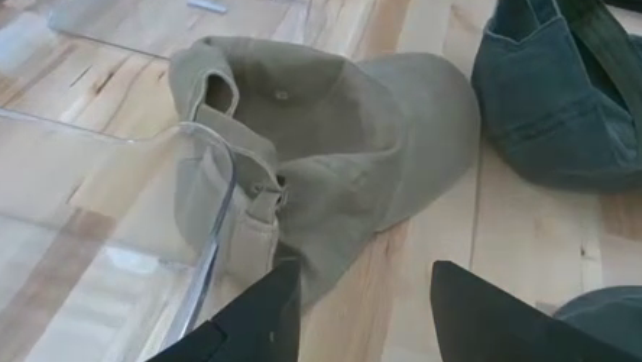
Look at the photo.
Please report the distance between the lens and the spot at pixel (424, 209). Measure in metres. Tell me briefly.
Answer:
The depth is 0.333 m.
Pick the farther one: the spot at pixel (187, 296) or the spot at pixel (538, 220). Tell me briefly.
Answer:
My answer is the spot at pixel (538, 220).
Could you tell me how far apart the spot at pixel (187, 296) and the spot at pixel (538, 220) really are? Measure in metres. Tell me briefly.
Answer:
They're about 0.248 m apart.
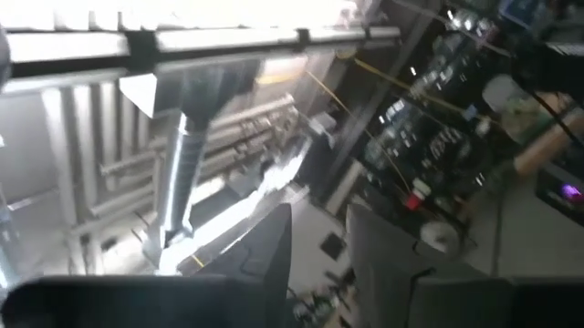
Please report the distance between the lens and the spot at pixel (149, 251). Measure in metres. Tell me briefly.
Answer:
The depth is 3.410 m.
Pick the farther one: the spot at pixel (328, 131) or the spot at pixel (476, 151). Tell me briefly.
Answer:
My answer is the spot at pixel (328, 131).
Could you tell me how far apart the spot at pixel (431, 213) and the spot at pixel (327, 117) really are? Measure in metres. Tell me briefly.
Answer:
They're about 2.202 m apart.
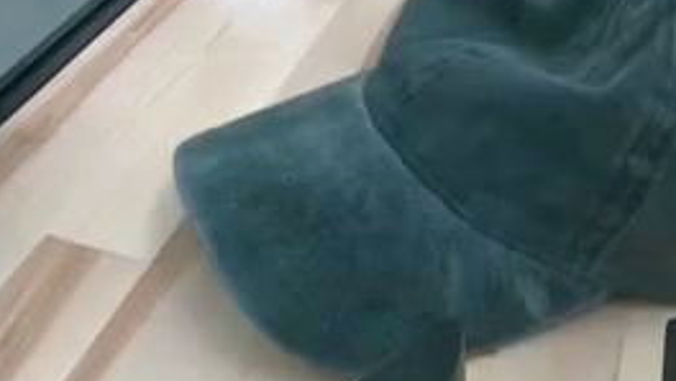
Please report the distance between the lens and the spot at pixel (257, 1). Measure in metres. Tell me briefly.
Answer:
The depth is 0.455 m.
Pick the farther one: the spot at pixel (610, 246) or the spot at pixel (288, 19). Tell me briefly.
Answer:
My answer is the spot at pixel (288, 19).
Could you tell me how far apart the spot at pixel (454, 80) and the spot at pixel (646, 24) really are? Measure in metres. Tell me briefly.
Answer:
They're about 0.071 m apart.
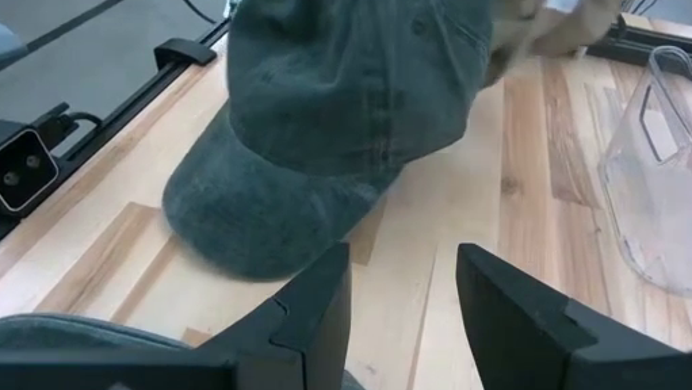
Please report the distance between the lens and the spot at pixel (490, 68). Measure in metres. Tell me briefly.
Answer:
The depth is 0.302 m.
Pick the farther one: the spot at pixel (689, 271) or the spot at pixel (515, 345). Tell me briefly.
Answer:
My answer is the spot at pixel (689, 271).
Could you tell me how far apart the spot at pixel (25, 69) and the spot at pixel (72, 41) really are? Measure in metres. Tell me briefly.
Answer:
They're about 0.259 m apart.
